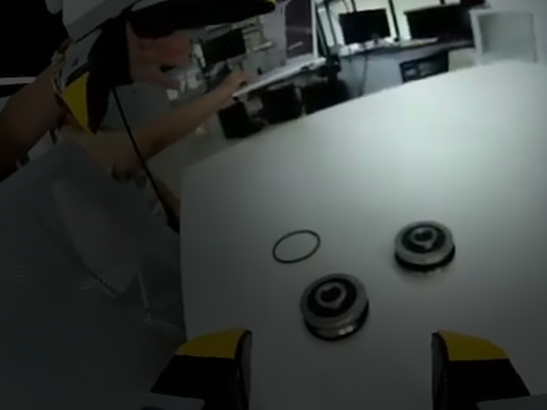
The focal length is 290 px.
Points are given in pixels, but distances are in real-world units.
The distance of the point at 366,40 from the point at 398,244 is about 283 cm.
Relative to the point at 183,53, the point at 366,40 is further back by 217 cm.
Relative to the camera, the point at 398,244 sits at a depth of 19 cm.
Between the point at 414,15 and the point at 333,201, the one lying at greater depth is the point at 414,15.
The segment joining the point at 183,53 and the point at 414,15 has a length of 372 cm.
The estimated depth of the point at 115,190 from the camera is 33 cm.
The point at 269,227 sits 30 cm from the camera.
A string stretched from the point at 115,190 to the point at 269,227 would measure 20 cm.
